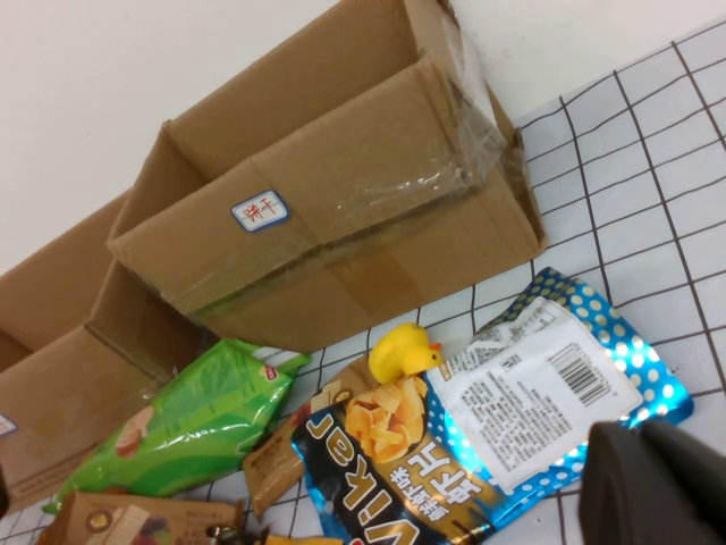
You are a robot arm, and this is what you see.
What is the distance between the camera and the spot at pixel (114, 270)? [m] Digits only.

0.578

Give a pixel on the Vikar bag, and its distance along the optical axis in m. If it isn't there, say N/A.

(477, 442), 0.391 meters

